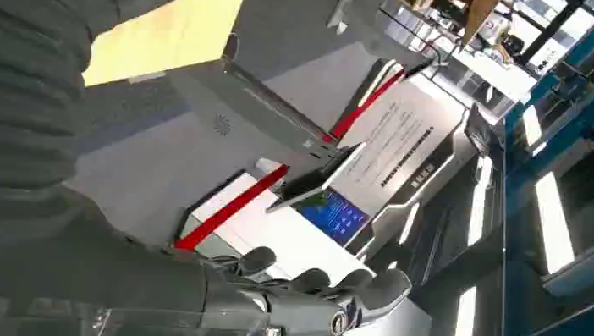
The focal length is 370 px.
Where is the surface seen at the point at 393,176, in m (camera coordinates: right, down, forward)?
(1.750, 0.156, 6.564)

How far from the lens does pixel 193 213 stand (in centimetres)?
347.4

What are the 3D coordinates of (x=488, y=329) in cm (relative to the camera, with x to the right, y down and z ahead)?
(135.6, 114.5, 244.9)

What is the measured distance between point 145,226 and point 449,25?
12.550 ft

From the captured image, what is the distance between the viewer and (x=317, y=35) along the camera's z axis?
11.844 feet

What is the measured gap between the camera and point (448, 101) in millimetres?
5908

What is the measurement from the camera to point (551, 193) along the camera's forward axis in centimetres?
301.2

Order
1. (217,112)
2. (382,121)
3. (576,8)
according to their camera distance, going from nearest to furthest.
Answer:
1. (217,112)
2. (576,8)
3. (382,121)

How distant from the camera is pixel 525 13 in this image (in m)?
5.11

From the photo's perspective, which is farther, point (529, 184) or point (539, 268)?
point (529, 184)

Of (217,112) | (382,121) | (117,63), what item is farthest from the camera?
(382,121)

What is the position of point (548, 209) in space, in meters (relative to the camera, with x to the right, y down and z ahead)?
(2.078, 0.341, 2.859)

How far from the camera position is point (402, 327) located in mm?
3321

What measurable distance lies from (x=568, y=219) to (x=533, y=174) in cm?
112.1

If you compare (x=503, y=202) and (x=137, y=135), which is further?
(x=503, y=202)

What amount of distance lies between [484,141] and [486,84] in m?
1.39

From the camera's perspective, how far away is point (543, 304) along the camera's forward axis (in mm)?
2290

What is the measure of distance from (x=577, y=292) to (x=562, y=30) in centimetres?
429.1

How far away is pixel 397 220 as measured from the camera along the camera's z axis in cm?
631.2

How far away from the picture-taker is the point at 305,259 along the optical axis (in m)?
3.53

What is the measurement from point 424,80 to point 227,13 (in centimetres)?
594.8

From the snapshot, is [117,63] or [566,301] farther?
[566,301]

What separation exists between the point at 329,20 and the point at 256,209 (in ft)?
6.54
